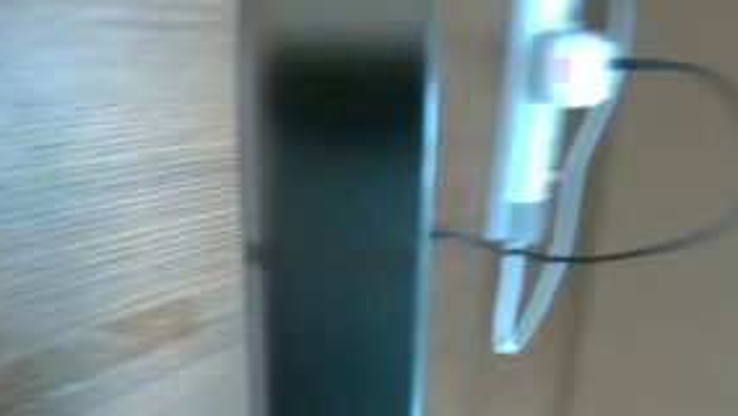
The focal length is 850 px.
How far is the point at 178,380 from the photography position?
29.0 centimetres

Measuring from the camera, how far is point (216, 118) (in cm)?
28.8

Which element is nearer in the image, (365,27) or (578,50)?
(365,27)

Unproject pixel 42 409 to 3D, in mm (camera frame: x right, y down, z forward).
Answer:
(-93, 57, 235)

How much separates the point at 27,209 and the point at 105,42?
52 mm

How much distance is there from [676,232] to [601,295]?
11.1 cm

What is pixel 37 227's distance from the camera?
0.22m

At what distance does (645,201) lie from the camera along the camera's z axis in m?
0.94

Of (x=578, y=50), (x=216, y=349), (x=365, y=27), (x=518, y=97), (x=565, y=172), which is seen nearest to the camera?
(x=365, y=27)

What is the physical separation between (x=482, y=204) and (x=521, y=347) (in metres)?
0.21

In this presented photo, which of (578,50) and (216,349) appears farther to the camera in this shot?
(578,50)

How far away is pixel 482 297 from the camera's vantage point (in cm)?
60.2

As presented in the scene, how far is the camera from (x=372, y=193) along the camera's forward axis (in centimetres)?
4.9

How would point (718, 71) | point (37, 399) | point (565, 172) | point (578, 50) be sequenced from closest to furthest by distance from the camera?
point (37, 399), point (578, 50), point (565, 172), point (718, 71)

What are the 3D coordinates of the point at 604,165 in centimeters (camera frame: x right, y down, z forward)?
(25.8, -4.7, 93.5)

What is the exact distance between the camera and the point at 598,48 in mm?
550

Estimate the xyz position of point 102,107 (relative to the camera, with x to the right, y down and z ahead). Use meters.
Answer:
(-0.076, -0.028, 0.239)

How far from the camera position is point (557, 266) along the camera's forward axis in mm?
805

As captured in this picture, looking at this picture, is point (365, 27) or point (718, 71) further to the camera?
point (718, 71)

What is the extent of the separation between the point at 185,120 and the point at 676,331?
80.3cm

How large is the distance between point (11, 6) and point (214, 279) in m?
0.12

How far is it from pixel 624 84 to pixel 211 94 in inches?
29.18

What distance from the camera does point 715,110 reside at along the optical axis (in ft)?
2.95
